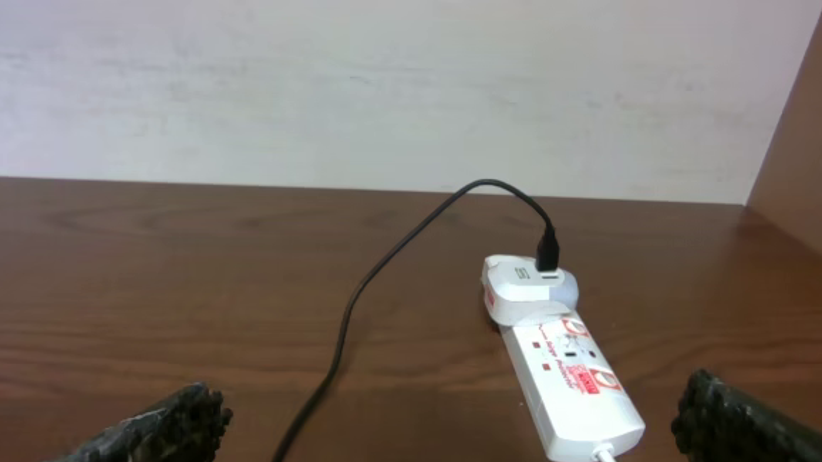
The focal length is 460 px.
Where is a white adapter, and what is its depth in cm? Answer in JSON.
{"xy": [588, 420], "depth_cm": 28.2}
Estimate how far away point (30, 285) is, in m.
0.39
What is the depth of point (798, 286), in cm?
49.8
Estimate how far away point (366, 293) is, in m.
0.42
